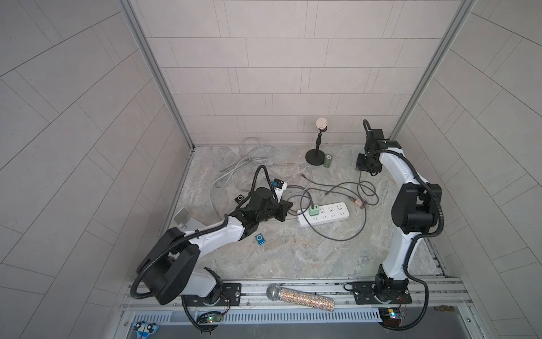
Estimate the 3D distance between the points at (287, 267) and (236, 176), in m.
0.499
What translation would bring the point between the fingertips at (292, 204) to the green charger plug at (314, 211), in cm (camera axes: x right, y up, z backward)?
9.3, -4.0, -4.8
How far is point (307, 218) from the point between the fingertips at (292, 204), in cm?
11.5
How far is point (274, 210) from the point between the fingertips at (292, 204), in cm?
12.3
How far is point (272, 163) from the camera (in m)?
1.127
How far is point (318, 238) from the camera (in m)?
0.871
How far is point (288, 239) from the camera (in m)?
0.867
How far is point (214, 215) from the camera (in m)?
0.928
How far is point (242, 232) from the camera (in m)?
0.600
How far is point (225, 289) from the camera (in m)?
0.742
